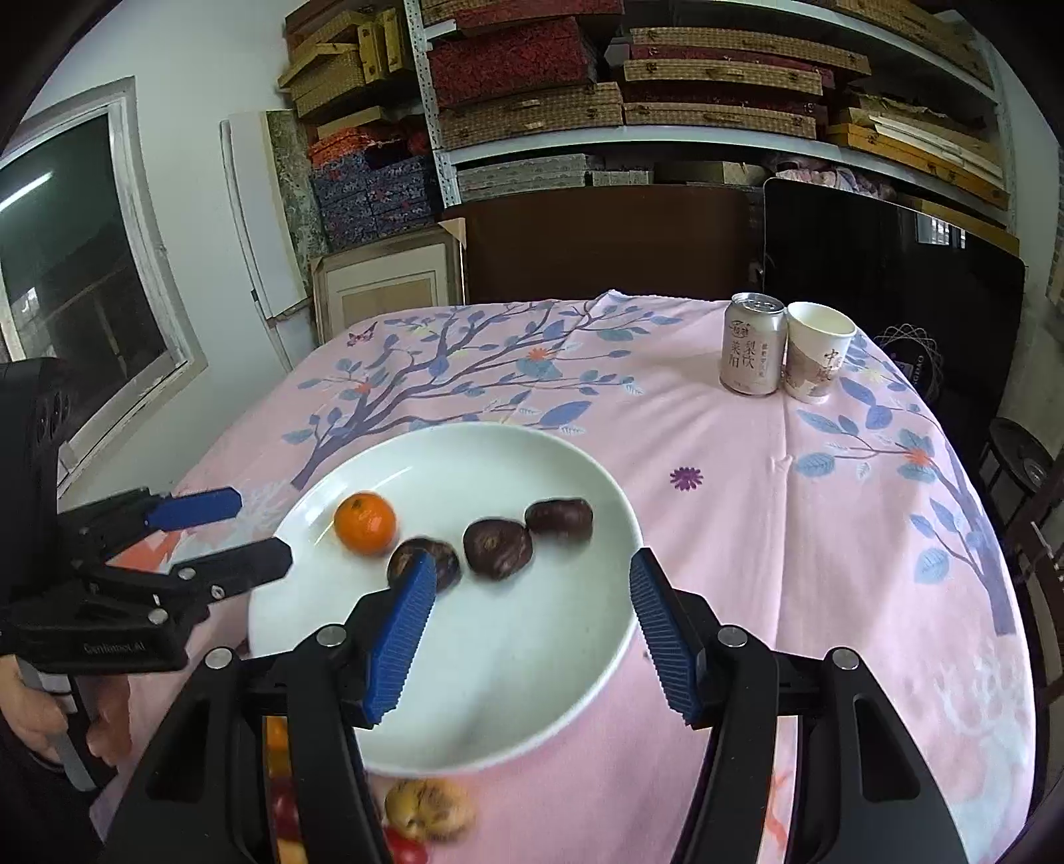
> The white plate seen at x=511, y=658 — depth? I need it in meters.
0.203
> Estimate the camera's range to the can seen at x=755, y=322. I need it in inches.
12.5
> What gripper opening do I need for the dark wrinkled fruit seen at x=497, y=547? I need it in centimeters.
4.1
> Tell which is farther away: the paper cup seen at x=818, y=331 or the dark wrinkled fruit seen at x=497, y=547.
paper cup
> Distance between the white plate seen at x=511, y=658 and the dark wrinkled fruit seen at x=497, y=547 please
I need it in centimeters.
6.5
